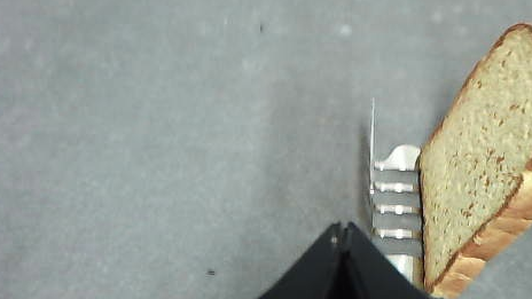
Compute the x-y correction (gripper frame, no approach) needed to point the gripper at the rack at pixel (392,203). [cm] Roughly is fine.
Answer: Right 3 centimetres, then down 9 centimetres
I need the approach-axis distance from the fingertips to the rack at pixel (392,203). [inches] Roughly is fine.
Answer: Roughly 8 inches
